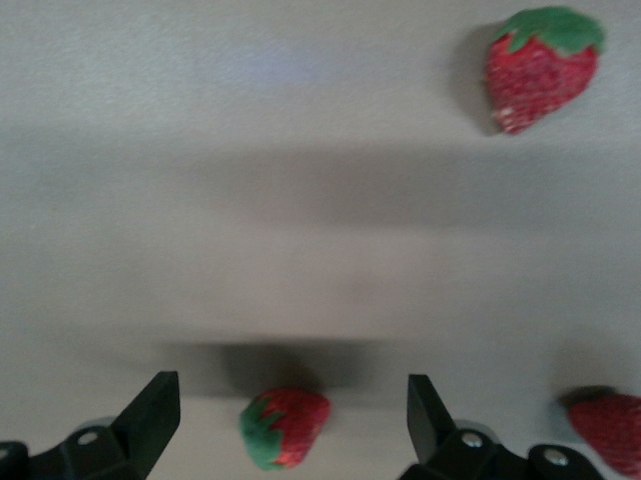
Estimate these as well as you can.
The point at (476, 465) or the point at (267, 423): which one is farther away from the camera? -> point at (267, 423)
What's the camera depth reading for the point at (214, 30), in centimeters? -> 13.4
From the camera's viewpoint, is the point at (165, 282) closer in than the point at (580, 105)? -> No.
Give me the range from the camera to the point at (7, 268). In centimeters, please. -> 16.3
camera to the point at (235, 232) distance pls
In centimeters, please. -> 15.6
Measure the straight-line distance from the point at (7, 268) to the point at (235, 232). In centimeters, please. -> 10.1
